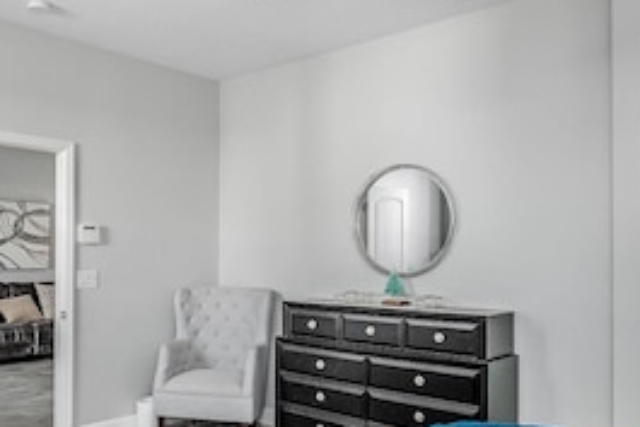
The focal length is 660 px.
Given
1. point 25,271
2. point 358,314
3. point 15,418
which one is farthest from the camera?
point 25,271

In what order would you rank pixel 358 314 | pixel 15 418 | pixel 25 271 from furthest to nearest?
pixel 25 271 > pixel 15 418 > pixel 358 314

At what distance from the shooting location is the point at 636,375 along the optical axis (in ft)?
11.5

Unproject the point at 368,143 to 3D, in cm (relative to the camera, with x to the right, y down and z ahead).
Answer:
(29, -46, 467)

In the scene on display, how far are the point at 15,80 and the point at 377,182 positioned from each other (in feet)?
8.02

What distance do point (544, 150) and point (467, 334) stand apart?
1135 millimetres

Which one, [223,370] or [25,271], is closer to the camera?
[223,370]

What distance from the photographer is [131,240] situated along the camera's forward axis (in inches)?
187

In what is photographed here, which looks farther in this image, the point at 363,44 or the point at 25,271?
the point at 25,271

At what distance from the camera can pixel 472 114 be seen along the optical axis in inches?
167

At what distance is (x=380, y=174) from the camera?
15.0 ft

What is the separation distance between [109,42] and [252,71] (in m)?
1.21

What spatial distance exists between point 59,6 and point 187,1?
760 millimetres

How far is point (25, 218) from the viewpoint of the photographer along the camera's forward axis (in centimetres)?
817

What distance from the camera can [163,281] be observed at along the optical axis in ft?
16.2

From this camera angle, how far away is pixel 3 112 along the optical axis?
3.96 m

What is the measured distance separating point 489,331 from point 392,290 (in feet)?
2.62

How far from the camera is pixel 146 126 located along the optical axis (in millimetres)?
4902

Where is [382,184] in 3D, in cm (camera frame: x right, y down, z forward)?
(38, -17, 455)

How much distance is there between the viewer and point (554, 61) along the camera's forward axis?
13.0ft

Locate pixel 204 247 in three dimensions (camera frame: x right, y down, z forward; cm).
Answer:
(-97, 29, 531)

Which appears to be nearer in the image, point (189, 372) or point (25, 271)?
point (189, 372)

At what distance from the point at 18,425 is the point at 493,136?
13.0 feet
